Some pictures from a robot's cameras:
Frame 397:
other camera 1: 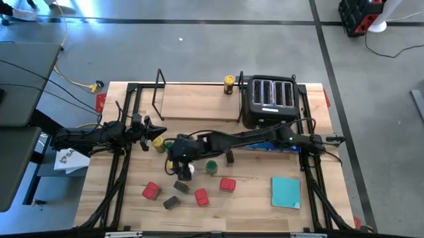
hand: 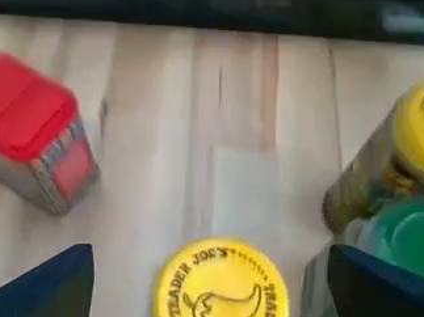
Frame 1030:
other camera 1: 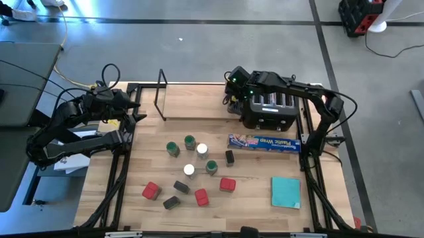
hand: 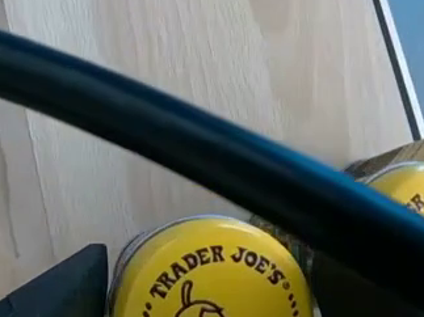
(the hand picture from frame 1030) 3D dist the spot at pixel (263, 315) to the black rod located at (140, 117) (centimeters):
6
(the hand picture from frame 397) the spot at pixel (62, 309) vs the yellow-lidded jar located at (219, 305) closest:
spot at pixel (62, 309)
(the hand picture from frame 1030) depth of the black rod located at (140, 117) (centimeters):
5
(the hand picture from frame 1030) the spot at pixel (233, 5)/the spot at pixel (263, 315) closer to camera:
spot at pixel (263, 315)
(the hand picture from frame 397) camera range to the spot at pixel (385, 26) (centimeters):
35
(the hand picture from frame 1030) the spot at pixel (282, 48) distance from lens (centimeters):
24
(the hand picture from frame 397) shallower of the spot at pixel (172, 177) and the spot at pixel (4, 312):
spot at pixel (4, 312)
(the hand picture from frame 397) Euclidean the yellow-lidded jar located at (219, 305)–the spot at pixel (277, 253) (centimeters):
13
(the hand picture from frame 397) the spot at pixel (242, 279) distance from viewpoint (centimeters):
14
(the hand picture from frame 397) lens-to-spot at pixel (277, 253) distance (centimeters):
27
